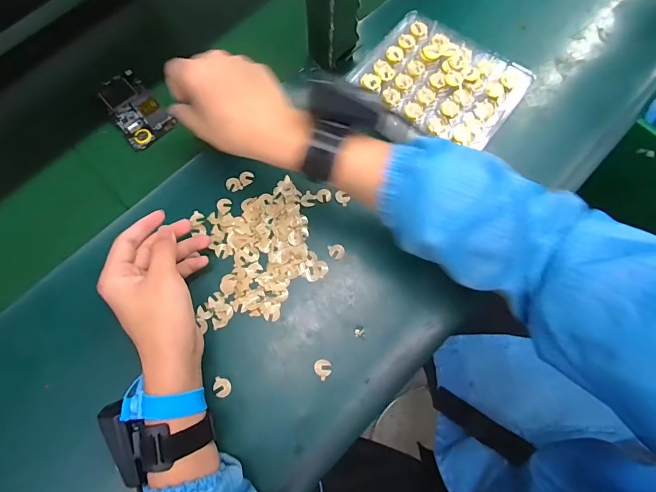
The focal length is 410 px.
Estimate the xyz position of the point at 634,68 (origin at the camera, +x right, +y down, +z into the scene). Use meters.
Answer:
(0.409, -0.240, 0.553)

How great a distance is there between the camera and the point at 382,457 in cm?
57.3

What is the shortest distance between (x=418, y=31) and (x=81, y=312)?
513 millimetres

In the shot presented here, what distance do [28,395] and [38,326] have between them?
0.218 ft

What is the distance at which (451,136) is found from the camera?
1.477ft

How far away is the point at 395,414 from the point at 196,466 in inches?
30.60

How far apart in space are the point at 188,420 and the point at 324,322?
16.2 cm

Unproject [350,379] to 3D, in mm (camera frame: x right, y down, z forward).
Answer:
(21, 132, 425)

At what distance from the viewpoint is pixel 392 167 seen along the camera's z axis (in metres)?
0.352

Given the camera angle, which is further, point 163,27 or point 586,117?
point 163,27

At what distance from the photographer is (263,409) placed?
1.370 ft

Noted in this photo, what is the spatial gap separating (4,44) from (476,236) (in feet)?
2.314

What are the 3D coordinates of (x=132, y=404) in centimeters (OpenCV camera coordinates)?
(-16.7, 13.3, 34.9)

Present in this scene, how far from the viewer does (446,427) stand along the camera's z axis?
0.581 m

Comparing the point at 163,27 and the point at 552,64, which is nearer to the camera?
the point at 552,64

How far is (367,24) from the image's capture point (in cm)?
56.7

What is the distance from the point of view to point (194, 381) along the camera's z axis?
0.359 metres

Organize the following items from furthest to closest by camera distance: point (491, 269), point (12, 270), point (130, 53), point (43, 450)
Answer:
point (130, 53)
point (12, 270)
point (43, 450)
point (491, 269)

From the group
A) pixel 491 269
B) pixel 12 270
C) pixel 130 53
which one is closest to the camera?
pixel 491 269

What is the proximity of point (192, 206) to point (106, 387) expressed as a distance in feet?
0.706

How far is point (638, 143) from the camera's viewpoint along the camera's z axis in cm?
71.4

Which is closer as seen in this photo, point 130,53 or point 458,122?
point 458,122

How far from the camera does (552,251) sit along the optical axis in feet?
1.058
